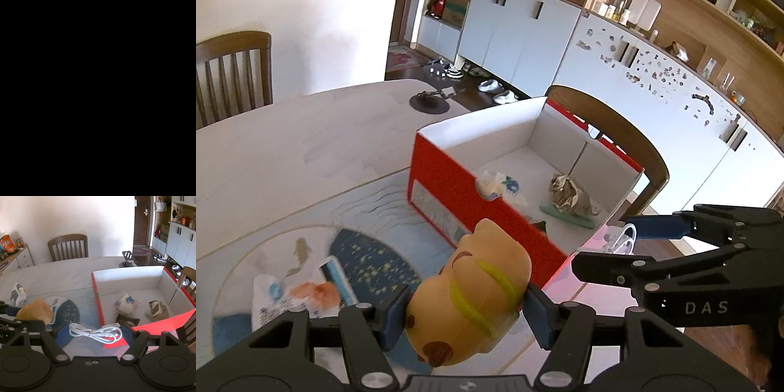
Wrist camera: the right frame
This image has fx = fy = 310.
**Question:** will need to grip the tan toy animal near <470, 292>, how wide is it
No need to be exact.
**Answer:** 4 cm

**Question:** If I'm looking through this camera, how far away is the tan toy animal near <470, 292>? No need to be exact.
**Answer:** Roughly 12 cm from the viewpoint.

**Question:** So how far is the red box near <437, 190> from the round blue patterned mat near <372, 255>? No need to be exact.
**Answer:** About 10 cm.

